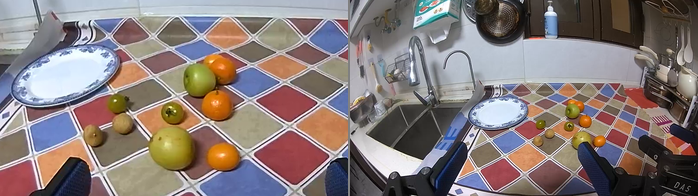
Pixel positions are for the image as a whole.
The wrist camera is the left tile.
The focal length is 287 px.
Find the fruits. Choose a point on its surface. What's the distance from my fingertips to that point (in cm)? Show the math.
Where the fingertips would meet: at (210, 152), depth ≈ 12.9 cm
Fruits: at (171, 147), depth ≈ 29.1 cm
Ahead = object depth − fingertip depth = 29.1 − 12.9 = 16.2 cm
Right of the fingertips ≈ -4.0 cm
Down from the fingertips ≈ 4.0 cm
Total distance = √(ahead² + right² + down²) = √(16.2² + (-4.0)² + 4.0²) = 17.2 cm
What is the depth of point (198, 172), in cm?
30.8
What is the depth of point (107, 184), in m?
0.291
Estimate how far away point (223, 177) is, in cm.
30.1
